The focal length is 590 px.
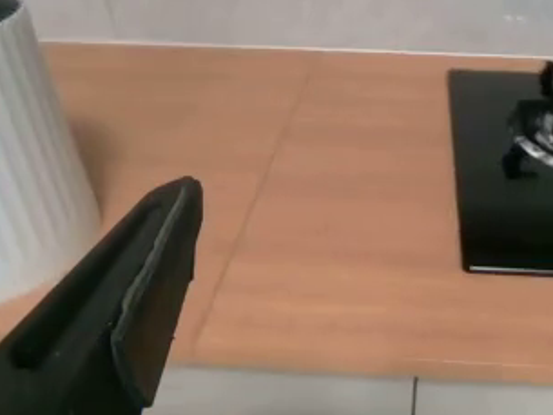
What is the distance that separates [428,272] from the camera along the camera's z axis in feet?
1.51

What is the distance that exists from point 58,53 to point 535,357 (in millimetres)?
821

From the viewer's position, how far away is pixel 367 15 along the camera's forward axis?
0.84m

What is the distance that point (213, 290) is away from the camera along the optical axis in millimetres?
472

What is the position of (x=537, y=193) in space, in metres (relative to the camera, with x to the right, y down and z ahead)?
(0.250, -0.014, 0.527)

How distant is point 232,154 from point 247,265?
185 millimetres

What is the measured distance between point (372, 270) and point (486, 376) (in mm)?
128

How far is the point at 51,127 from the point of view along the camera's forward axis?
46.7 cm

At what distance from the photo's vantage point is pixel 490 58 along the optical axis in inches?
32.03

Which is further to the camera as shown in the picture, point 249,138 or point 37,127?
point 249,138

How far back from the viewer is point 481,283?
441 millimetres

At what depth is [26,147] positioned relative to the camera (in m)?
0.45

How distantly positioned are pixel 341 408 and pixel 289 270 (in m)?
0.12

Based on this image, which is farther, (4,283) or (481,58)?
(481,58)

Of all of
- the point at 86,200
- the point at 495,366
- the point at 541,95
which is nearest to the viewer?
the point at 495,366

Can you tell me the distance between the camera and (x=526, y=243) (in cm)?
47.1

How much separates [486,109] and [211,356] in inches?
17.73

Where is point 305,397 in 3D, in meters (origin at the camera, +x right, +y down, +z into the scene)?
(0.023, 0.139, 0.428)

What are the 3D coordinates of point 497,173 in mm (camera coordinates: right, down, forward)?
(223, -35, 562)

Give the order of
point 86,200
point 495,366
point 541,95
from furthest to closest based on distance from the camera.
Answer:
point 541,95 > point 86,200 > point 495,366

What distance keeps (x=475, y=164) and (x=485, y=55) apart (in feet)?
1.08

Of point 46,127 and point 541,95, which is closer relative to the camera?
point 46,127

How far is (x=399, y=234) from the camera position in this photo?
502mm
